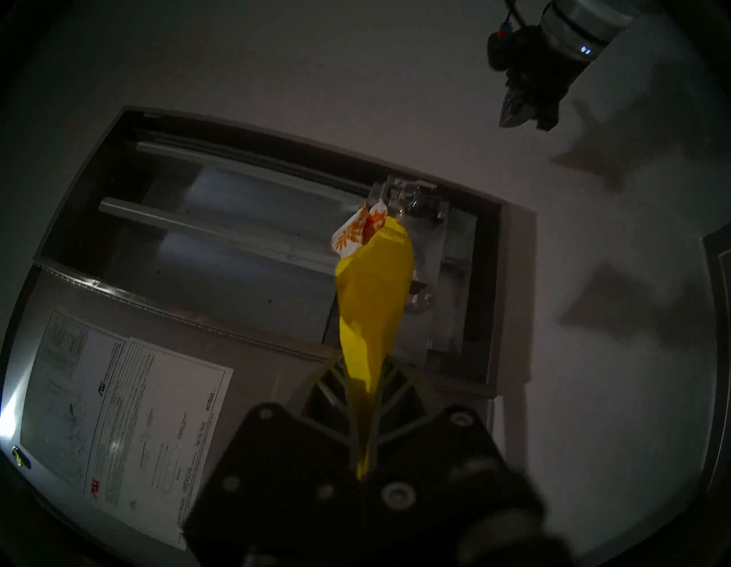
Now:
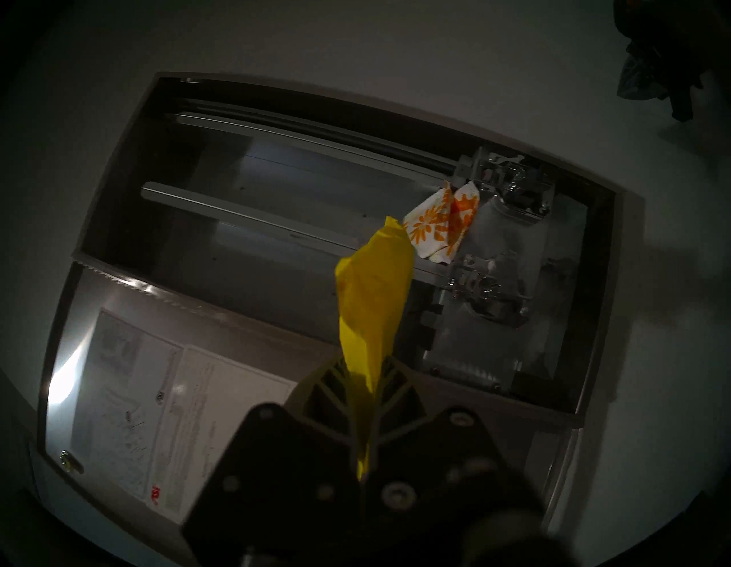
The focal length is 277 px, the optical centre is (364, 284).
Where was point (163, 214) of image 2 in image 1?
[114, 232]
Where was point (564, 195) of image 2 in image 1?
[457, 209]
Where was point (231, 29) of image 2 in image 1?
[189, 76]
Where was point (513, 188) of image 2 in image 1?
[414, 204]
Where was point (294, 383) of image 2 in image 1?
[230, 370]
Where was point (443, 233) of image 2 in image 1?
[359, 237]
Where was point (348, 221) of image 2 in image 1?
[284, 238]
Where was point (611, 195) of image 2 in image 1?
[497, 207]
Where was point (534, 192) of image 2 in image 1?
[431, 207]
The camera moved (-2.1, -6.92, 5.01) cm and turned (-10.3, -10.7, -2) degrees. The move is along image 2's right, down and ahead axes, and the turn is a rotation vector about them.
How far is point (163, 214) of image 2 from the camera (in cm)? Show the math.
In image 1: (114, 232)
Lens distortion: too large to triangulate
Depth ~ 40.2 cm
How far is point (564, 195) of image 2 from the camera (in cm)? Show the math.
In image 1: (457, 209)
Lens distortion: too large to triangulate
Depth ~ 30.2 cm
